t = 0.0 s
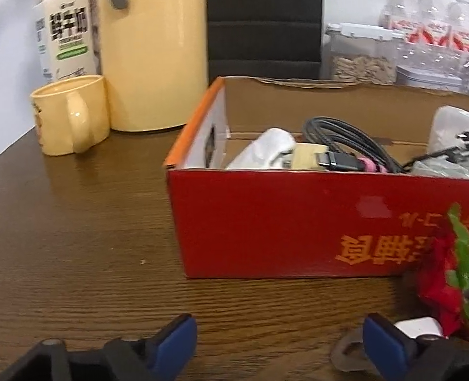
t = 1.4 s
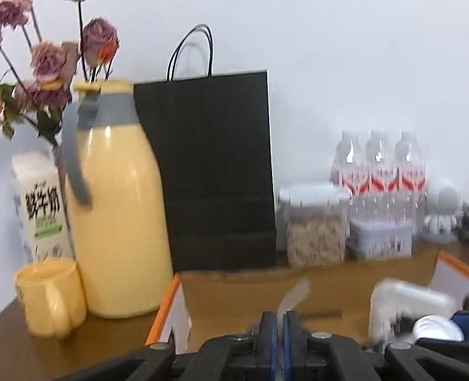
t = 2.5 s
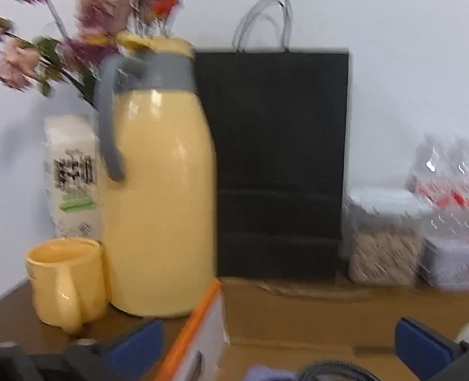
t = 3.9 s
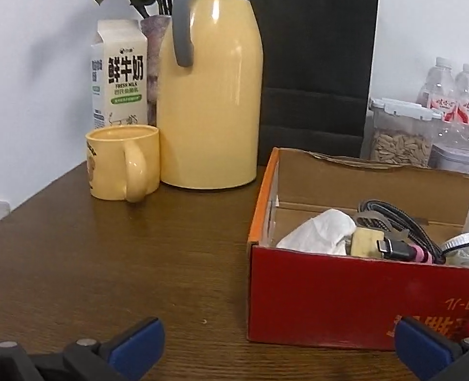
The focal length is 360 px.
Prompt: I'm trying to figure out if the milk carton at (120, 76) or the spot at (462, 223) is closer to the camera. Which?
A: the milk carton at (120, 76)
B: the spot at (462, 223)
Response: B: the spot at (462, 223)

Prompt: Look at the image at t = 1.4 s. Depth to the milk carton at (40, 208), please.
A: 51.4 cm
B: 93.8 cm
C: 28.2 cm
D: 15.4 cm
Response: A: 51.4 cm

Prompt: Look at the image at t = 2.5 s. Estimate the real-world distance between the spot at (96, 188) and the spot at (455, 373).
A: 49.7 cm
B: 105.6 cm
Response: A: 49.7 cm

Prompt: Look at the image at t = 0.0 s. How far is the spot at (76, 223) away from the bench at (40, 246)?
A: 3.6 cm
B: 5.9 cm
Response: A: 3.6 cm

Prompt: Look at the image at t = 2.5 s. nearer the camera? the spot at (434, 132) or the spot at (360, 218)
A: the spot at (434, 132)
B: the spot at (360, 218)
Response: B: the spot at (360, 218)

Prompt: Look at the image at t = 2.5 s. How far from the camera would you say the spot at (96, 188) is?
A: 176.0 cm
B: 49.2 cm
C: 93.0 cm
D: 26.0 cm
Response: B: 49.2 cm

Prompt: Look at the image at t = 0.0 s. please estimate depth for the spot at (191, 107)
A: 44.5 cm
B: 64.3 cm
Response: A: 44.5 cm

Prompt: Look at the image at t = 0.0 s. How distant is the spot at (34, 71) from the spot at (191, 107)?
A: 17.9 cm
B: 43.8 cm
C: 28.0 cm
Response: B: 43.8 cm

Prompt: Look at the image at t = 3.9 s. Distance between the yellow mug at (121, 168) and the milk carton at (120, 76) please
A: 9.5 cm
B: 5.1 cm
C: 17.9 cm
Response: C: 17.9 cm

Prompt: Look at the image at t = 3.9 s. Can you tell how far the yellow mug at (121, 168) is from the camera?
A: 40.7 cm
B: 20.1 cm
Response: A: 40.7 cm

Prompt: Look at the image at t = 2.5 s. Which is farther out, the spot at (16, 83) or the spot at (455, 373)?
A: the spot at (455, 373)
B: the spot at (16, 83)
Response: B: the spot at (16, 83)

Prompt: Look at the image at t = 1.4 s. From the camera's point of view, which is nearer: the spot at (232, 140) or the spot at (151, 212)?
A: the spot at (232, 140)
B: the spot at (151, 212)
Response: B: the spot at (151, 212)

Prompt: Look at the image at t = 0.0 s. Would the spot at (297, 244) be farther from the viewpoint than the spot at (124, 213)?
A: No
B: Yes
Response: A: No

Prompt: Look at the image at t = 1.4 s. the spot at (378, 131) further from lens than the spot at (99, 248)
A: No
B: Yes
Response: B: Yes

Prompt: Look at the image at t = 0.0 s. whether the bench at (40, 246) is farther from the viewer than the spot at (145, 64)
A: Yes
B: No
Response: B: No

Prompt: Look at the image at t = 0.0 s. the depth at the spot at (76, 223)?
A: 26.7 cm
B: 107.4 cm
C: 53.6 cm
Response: A: 26.7 cm

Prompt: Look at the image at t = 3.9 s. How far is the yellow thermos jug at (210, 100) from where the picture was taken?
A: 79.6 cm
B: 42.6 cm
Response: B: 42.6 cm

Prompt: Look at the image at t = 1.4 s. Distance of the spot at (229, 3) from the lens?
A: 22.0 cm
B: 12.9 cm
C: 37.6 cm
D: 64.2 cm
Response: D: 64.2 cm

